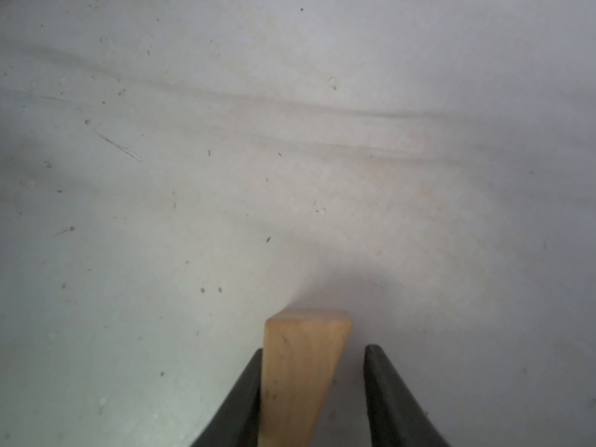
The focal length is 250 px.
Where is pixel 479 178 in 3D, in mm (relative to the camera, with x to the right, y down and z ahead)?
(84, -19, 109)

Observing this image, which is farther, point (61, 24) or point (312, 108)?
point (61, 24)

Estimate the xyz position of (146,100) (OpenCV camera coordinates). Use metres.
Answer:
(-0.077, -0.059, 0.134)

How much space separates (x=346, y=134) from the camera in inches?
4.70

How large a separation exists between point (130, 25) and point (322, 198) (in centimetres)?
14.5

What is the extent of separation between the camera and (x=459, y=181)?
0.360ft

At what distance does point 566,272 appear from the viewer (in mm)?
97

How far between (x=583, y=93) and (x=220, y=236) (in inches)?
7.44

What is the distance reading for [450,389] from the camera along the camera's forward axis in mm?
93

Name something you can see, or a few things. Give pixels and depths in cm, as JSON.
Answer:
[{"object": "table", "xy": [311, 155], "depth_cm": 11.8}, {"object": "tan wedge", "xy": [304, 368], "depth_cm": 7.3}]

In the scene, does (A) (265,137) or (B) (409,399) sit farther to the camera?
(A) (265,137)

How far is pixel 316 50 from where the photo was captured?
13.2 centimetres

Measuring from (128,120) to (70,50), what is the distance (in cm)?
5.9

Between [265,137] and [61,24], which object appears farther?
[61,24]

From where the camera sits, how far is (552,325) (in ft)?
0.31

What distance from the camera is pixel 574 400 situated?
8.7 cm

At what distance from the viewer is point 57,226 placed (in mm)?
122

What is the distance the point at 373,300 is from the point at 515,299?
58 millimetres
